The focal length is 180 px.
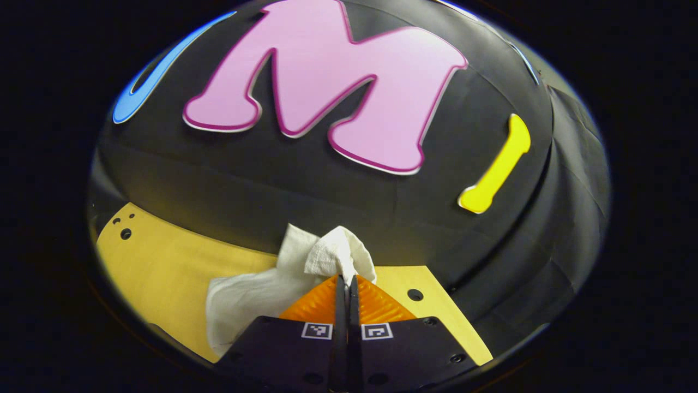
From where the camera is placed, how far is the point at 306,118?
185mm

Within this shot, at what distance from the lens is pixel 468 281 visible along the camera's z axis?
1.768 ft

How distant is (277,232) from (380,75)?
336 millimetres

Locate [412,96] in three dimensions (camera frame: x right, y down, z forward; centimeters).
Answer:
(8.7, -16.0, 18.9)

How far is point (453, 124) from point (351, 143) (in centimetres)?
18.3

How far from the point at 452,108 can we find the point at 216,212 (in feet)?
1.531

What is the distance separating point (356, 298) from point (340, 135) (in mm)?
200

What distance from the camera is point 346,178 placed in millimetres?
253

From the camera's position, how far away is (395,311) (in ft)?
0.255

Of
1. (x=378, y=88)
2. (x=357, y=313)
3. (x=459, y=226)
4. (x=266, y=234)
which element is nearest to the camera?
(x=357, y=313)

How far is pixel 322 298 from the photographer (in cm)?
9.6

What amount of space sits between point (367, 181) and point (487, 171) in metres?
0.289

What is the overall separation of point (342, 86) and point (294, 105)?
0.063 m

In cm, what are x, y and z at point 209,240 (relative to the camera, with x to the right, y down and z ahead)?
(-35.4, 11.6, 32.7)

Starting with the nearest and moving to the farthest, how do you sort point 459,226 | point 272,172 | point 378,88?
1. point 378,88
2. point 272,172
3. point 459,226

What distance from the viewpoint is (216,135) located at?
0.170 m

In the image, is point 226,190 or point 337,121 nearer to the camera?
point 337,121

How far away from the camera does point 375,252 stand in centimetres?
38.9

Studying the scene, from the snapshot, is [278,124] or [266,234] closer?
[278,124]

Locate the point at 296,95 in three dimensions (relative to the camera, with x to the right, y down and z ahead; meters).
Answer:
(-0.061, -0.139, 0.163)

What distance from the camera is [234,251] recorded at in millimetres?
338

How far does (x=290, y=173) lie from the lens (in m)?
0.232
